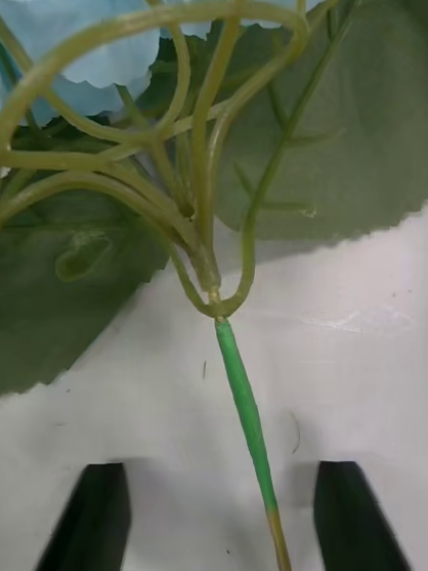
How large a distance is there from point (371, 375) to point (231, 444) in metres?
0.039

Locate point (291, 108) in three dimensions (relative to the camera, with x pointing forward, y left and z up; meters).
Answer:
(0.096, -0.019, 0.043)

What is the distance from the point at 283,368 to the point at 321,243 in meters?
0.032

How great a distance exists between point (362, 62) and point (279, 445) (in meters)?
0.096

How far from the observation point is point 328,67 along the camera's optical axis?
0.095 metres

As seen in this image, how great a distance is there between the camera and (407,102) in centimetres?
9.6

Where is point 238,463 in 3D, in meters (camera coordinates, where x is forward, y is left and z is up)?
(0.101, -0.006, -0.044)

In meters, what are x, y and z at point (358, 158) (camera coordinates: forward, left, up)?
(0.097, -0.035, 0.031)

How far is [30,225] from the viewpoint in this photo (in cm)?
9.7

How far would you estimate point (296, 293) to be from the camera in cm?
9.9

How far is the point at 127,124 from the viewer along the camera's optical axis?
0.317 feet

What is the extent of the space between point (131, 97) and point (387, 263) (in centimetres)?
7.4

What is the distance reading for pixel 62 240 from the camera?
0.097m

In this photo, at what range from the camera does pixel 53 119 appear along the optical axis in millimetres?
96

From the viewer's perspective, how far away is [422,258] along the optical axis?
0.099m

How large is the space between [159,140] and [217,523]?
0.096 m

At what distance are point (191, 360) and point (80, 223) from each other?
0.043 metres

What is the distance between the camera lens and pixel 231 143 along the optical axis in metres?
0.096
